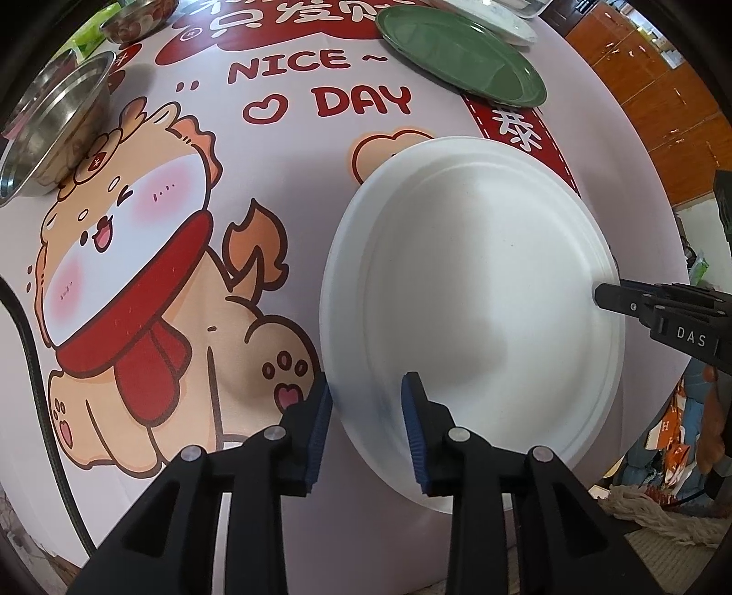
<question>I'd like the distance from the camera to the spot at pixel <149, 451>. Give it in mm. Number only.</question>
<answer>107</answer>
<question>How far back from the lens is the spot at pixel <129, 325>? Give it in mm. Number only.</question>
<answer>113</answer>
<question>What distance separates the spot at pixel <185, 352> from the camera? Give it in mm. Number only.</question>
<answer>118</answer>
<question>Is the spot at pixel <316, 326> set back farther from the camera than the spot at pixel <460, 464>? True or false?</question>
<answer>True.</answer>
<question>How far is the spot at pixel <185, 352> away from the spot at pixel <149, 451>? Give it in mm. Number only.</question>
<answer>66</answer>
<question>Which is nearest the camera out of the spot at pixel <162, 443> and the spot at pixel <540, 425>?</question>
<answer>spot at pixel <162, 443></answer>
